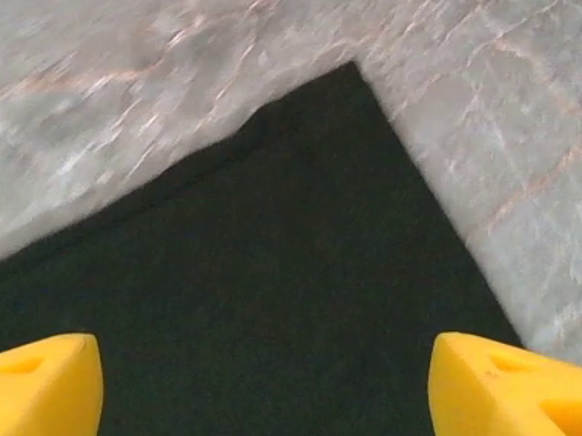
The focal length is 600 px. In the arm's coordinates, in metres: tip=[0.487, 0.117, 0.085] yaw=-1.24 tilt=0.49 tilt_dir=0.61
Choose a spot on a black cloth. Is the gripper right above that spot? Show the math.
Black cloth: at (267, 293)
Where the gripper would land: (300, 274)
Offset right in the picture ≈ -0.009 m
Offset up in the picture ≈ -0.005 m
Picture right, in the arm's axes = (cos(yaw), sin(yaw)) = (cos(-1.24), sin(-1.24)) = (0.325, -0.946)
Picture up, in the arm's axes = (-sin(yaw), cos(yaw)) = (0.946, 0.325)
Move = offset right × picture right + offset up × picture up = -0.009 × (0.325, -0.946) + (-0.005) × (0.946, 0.325) = (-0.008, 0.007) m
New position = tip + move = (0.487, 0.117) + (-0.008, 0.007) = (0.479, 0.124) m
Distance to move = √((-0.008)² + 0.007²) = 0.011 m
Lined up (within 0.02 m)? 0.011 < 0.02, so yes
